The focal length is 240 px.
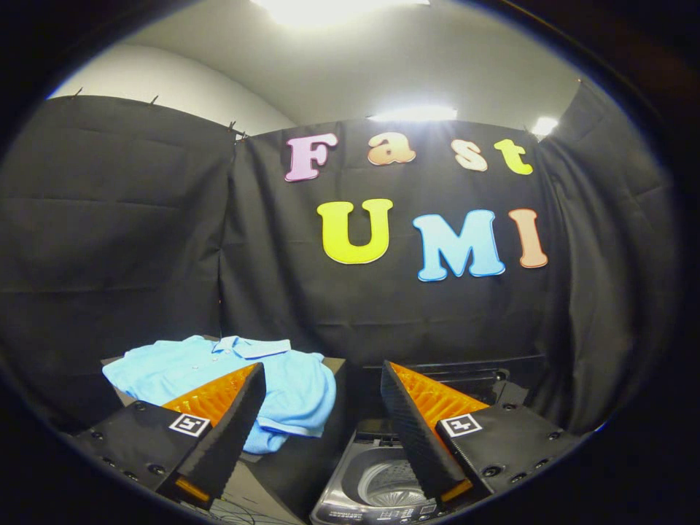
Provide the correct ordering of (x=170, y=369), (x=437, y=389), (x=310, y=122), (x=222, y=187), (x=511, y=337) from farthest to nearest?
(x=310, y=122), (x=222, y=187), (x=511, y=337), (x=170, y=369), (x=437, y=389)

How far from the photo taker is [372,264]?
0.965m

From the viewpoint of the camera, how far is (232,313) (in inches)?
39.31

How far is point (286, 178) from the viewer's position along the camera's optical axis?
43.16 inches

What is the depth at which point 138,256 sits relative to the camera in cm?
64.5

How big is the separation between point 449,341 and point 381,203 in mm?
701

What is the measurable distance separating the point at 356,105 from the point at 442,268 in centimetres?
254.4

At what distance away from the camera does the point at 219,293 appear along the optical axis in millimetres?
1015

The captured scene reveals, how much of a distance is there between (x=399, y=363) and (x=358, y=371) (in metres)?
0.178

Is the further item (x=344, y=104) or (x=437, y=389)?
(x=344, y=104)

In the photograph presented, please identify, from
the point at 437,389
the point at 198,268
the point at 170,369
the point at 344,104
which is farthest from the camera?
the point at 344,104

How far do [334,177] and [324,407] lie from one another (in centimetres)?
107.0

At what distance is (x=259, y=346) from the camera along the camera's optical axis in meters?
0.415

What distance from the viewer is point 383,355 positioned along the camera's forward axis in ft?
2.903

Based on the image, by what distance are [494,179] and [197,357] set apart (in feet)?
4.096

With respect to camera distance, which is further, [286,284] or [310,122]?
[310,122]

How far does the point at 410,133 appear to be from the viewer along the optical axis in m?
1.020

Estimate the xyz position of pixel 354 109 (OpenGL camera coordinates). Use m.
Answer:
(0.095, 2.119, -2.300)

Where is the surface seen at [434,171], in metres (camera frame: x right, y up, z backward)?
(0.385, 0.466, -0.951)

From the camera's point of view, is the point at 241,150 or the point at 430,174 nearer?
the point at 430,174

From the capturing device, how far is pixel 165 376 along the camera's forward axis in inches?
9.25

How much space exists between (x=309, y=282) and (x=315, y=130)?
95.8 centimetres

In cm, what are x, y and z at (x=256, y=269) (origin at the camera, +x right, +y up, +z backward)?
(-42.3, -3.3, -102.1)
